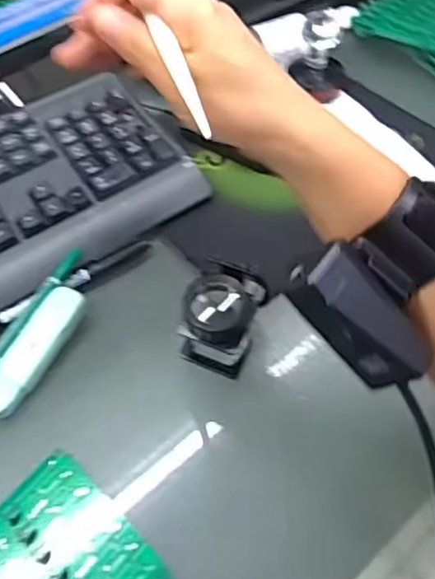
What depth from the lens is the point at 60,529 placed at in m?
0.346

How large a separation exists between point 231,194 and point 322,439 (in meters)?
0.183

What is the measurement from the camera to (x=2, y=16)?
0.454 metres

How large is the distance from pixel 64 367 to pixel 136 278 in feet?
0.252

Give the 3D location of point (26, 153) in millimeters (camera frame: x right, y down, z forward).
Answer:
(-152, -109, 467)

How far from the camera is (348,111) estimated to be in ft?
1.793

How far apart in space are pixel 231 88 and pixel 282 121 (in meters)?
0.028

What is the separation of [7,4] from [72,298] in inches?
9.76

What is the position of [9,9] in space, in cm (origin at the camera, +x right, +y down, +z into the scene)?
(-17.1, -22.9, 45.5)

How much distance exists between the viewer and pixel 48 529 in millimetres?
346

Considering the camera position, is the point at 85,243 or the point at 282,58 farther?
the point at 282,58

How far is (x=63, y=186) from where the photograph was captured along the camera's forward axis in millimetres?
453

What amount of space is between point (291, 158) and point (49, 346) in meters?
0.207

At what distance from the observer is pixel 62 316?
407 millimetres

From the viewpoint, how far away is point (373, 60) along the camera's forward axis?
2.015 ft

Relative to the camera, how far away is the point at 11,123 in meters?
0.480

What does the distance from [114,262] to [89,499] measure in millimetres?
158

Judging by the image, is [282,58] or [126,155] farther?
[282,58]

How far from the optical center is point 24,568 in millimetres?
337

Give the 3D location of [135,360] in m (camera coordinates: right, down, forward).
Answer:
(-0.056, 0.043, 0.429)
